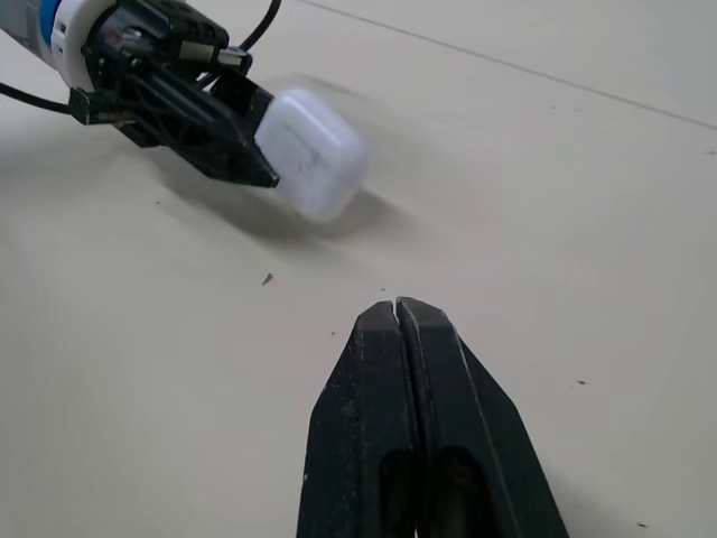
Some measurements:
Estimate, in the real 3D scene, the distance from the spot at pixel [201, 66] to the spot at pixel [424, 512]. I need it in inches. I'd say 8.5 in.
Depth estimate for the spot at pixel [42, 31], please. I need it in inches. Its depth is about 8.0 in.
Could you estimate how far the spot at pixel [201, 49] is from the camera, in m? It's roughly 0.204 m from the lens.
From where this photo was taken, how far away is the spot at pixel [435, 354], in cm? Around 7.0 cm.
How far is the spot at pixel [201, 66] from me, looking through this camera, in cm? Somewhere near 21.0 cm.
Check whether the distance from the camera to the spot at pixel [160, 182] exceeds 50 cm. nope
